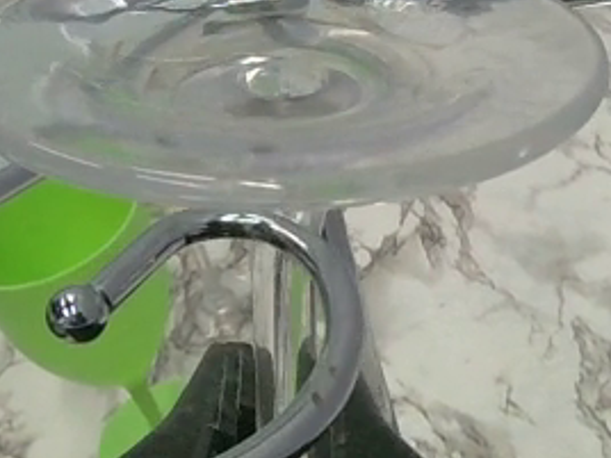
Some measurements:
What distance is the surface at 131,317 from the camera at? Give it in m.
0.388 m.
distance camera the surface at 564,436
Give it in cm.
44.2 cm.
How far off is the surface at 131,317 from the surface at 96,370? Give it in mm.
39 mm.
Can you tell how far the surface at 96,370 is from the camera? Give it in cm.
41.0 cm.
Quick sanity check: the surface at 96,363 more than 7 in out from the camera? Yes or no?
Yes.
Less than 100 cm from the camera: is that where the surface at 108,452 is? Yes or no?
Yes.
